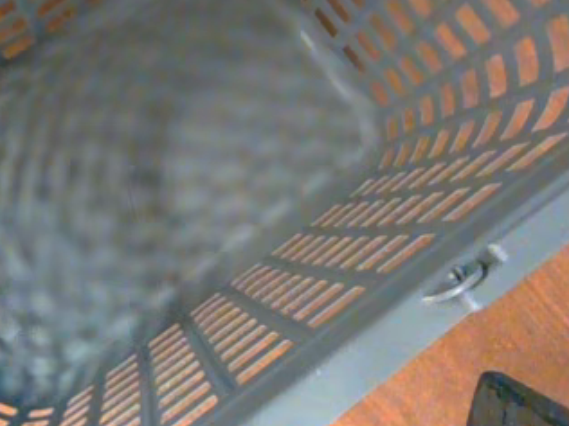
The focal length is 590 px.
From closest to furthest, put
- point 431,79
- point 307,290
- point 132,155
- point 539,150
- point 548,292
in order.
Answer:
point 539,150 < point 307,290 < point 431,79 < point 132,155 < point 548,292

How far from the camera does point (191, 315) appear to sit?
420 mm

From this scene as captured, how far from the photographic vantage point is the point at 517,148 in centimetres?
29.1

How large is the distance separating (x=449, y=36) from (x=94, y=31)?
0.845 feet

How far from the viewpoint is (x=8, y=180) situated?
41.5cm

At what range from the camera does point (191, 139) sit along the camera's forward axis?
44.9cm

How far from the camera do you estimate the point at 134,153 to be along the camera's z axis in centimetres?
43.8

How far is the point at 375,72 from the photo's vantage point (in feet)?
1.486

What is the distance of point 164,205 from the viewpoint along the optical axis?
440mm

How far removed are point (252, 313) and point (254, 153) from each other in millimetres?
175

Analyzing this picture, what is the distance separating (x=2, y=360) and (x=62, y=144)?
167 mm

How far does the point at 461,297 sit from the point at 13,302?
1.082 ft

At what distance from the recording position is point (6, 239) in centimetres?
41.2

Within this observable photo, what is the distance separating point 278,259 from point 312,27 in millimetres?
191

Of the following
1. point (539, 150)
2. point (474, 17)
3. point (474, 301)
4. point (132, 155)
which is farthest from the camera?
point (132, 155)

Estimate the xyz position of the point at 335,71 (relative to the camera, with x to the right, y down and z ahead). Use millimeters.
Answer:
(39, -113, 476)

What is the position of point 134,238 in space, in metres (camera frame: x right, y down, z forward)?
(-0.114, 0.019, 0.433)

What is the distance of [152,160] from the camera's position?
44.1 cm

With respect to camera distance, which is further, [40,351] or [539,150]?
[40,351]

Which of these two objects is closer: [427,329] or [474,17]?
[427,329]

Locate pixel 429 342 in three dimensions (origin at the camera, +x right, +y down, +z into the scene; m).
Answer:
(0.048, 0.044, 0.208)

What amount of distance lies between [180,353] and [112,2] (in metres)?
0.278

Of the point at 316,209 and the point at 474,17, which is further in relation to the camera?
the point at 316,209
